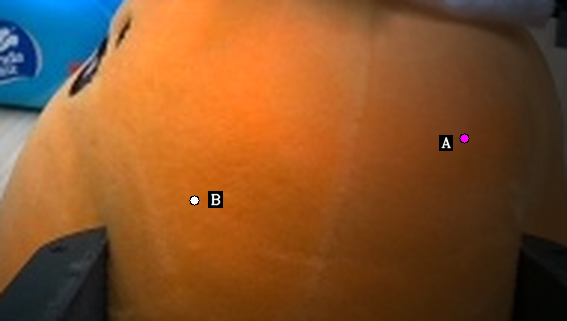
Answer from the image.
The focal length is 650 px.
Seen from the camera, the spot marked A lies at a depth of 82 millimetres.
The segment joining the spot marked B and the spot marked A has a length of 34 millimetres.
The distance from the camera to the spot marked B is 77 millimetres.
